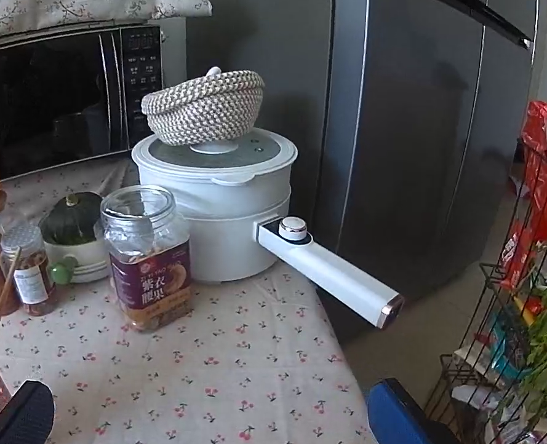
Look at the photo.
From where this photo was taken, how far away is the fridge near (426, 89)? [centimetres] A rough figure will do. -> 62 cm
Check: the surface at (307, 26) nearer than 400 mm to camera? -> Nope
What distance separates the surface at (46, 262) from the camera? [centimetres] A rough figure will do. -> 43 cm
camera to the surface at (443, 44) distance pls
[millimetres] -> 604 mm
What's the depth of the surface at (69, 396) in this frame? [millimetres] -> 341 mm
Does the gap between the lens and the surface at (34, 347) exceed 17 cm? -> Yep
